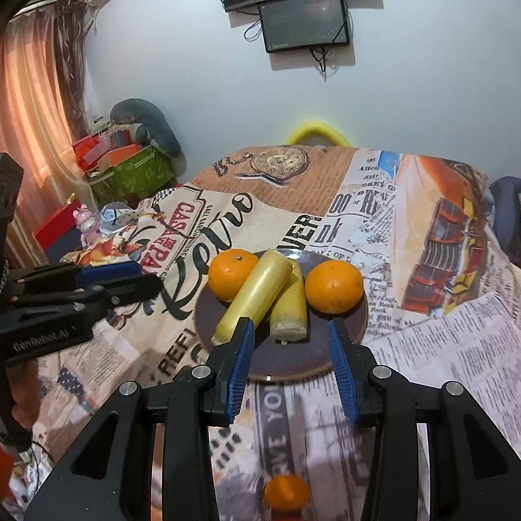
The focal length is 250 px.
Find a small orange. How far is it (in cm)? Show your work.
Location: (230, 268)
Opposite edges: (214, 294), (242, 249)
Size in pixels = √((242 - 214)² + (294 - 249)²) = 53 px
Real size ≈ 6.0 cm
Distance = focal length · real size / size in pixels = 250 · 6.0 / 53 = 28.3 cm
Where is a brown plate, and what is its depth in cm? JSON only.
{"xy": [275, 362], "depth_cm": 22.4}
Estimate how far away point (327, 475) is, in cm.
14.8
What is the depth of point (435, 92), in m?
0.81
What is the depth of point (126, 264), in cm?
16.8
